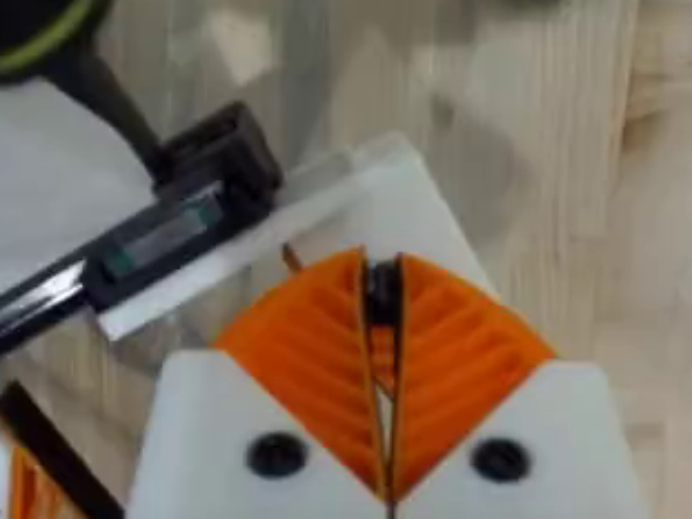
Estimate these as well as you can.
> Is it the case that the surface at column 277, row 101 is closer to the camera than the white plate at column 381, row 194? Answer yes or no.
No.
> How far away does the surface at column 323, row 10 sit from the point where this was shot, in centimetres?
The camera is 35.7 centimetres from the surface at column 323, row 10.
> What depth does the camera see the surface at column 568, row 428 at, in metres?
Approximately 0.125 metres.
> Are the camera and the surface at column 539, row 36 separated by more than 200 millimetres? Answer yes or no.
Yes.
